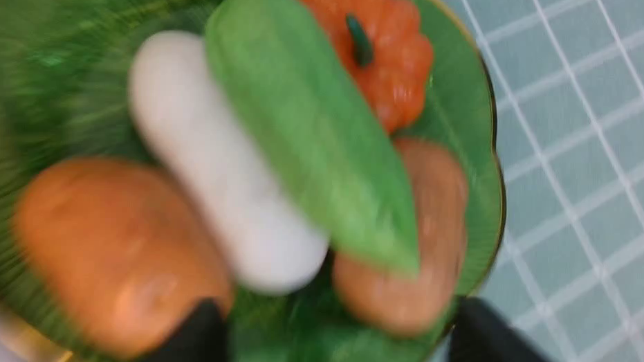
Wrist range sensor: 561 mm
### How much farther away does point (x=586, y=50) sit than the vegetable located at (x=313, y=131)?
6.7 in

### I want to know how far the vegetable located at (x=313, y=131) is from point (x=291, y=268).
2.9 in

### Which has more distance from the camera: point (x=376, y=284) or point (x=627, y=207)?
point (x=627, y=207)

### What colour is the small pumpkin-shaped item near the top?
It is orange with a dark green stem.

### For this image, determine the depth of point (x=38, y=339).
9.3 in

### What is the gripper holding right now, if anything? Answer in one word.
Nothing

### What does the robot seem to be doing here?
It seems to be picking or placing vegetable-like items in a dish.

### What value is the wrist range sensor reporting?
561 mm

